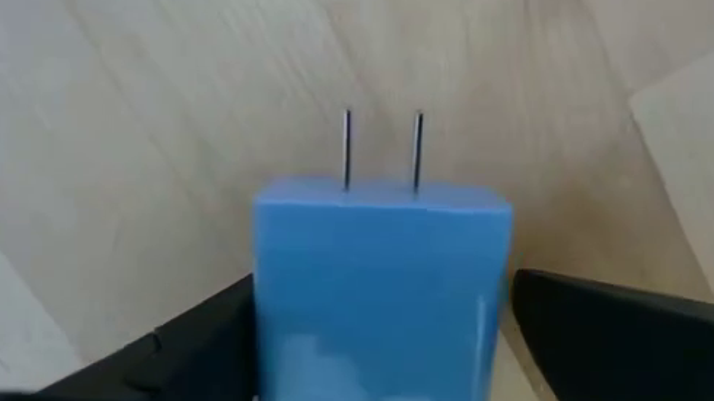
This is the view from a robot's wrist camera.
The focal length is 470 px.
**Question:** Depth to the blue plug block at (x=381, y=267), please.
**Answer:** 80mm

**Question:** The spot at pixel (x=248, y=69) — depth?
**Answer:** 102mm

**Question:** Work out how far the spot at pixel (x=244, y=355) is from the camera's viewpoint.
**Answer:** 85mm

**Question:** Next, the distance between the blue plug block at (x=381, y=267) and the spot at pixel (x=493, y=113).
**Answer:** 46mm

